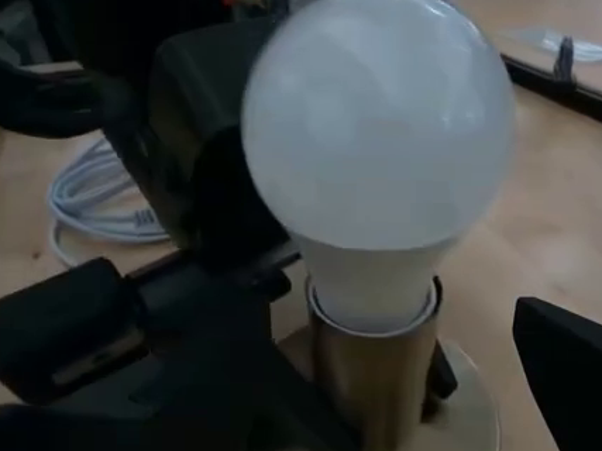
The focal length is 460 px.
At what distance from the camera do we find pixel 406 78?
8.6cm

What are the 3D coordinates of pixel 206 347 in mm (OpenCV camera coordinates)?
(-16, 20, 78)

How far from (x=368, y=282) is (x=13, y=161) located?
37.3 cm

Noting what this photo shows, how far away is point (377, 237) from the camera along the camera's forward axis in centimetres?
9.4

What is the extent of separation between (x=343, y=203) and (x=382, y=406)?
8.1 cm

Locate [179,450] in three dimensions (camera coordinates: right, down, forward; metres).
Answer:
(-0.017, 0.032, 0.066)

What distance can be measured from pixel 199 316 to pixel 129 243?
15.7 cm

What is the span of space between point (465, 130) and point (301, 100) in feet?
0.107

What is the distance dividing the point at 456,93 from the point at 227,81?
7.1 cm

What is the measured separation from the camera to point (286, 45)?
92 mm

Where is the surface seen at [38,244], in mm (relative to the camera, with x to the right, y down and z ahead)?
(-157, 12, 292)

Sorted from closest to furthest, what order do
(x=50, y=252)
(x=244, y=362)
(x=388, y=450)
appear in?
(x=244, y=362) → (x=388, y=450) → (x=50, y=252)

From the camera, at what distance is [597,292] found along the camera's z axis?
0.233m

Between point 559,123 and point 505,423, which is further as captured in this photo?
point 559,123

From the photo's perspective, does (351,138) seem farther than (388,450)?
No

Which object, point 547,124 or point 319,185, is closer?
point 319,185

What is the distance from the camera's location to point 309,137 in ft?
0.294

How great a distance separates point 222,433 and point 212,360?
0.049 feet

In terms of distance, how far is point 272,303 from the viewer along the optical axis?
0.240 meters

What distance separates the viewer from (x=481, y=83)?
0.293ft

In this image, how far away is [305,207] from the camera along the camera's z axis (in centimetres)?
9.6

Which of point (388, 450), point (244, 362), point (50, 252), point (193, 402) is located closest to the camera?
point (193, 402)

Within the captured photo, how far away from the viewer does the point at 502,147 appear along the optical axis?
0.306ft
